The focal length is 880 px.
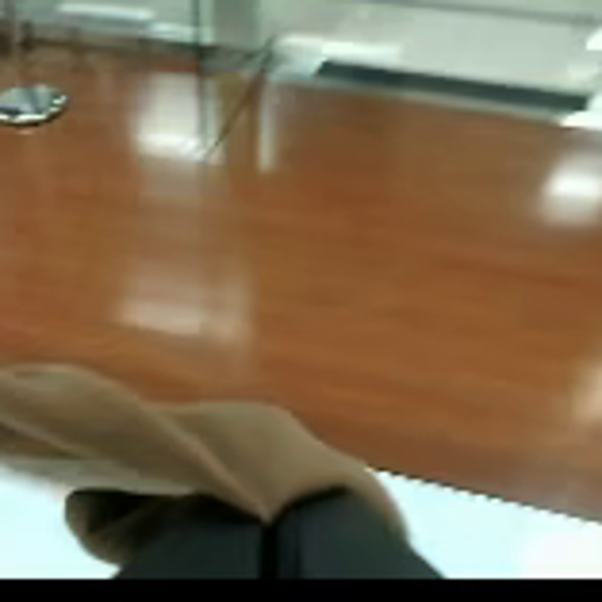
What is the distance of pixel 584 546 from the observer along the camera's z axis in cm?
81.4

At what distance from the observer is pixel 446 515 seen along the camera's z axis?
0.83 metres

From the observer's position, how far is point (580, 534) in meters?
0.82

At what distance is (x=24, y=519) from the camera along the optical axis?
2.670 ft

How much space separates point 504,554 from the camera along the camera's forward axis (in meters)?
0.81

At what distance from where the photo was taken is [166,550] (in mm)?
140

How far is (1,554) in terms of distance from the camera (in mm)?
786

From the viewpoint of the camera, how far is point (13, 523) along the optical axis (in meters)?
0.81
